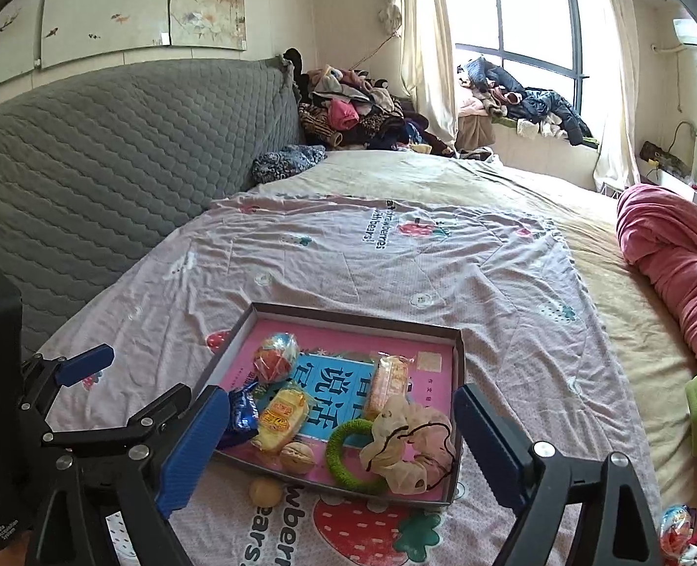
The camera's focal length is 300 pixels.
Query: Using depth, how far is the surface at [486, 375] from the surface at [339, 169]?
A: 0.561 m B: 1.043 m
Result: B: 1.043 m
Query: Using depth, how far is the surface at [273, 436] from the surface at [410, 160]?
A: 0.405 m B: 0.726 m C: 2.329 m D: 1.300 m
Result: D: 1.300 m
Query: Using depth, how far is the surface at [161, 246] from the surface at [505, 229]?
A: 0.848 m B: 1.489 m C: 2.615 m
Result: A: 0.848 m
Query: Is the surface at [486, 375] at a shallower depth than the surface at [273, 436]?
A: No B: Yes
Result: A: No
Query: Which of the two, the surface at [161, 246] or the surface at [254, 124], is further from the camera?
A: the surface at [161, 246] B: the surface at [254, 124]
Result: B: the surface at [254, 124]
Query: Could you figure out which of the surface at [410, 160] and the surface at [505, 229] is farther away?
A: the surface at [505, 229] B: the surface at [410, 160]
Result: B: the surface at [410, 160]
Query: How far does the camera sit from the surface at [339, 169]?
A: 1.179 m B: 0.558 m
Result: A: 1.179 m
